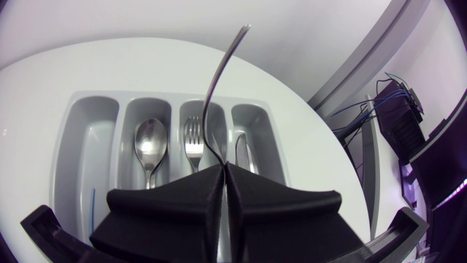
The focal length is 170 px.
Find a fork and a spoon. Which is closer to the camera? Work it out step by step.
Fork: pixel (193, 135), depth: about 21.4 cm
Spoon: pixel (151, 135), depth: about 19.3 cm
Compare the depths: 19.3 < 21.4
Answer: spoon
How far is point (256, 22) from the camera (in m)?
0.386
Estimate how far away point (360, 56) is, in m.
0.250
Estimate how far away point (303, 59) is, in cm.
53.0
